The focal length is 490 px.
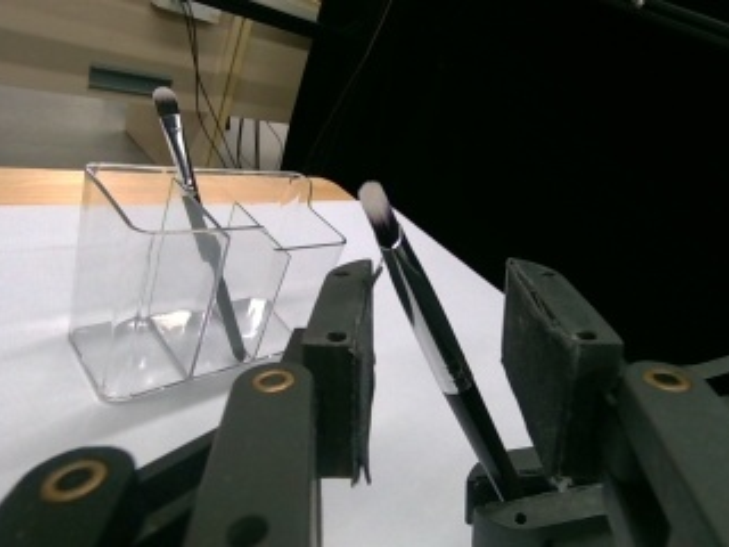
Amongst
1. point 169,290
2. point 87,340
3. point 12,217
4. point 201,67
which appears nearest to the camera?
point 169,290

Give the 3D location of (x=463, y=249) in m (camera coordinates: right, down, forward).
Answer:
(0.251, -0.060, 1.232)

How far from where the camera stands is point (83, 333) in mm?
255

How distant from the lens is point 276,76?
1.560 metres

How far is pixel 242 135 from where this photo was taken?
1.783 meters

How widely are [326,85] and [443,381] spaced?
138.2 cm

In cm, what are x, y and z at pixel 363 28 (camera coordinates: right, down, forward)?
(-0.1, -63.5, 127.3)

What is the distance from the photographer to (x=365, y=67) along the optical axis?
1.315 meters

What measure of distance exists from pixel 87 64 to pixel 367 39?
709mm

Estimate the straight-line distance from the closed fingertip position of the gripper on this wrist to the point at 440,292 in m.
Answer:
0.369

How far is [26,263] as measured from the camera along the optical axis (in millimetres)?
307

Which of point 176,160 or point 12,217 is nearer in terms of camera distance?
point 176,160

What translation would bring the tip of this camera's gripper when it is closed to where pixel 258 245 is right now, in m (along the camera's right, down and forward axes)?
(-0.068, -0.020, 0.134)

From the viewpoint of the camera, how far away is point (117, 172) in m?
0.238

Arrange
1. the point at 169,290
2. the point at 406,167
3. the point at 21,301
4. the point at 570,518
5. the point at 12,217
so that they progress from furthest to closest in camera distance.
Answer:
the point at 406,167
the point at 12,217
the point at 21,301
the point at 169,290
the point at 570,518

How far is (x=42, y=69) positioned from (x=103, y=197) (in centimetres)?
128.8

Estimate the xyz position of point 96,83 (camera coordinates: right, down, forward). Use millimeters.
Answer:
(-689, -492, 1297)

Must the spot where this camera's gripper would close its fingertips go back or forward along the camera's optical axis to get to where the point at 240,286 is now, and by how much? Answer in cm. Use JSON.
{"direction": "forward", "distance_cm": 14.5}

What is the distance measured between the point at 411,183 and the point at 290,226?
1.026m

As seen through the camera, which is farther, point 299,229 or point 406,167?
point 406,167

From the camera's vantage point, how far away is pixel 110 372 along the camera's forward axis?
0.785 ft

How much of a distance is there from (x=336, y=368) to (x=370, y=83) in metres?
1.363

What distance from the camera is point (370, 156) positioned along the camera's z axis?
4.522 ft

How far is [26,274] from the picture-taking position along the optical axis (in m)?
0.300

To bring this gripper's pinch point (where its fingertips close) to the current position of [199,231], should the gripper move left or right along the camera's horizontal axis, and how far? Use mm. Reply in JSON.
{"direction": "left", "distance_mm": 88}

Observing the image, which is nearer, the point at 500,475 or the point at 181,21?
the point at 500,475

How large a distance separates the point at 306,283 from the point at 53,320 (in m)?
0.139
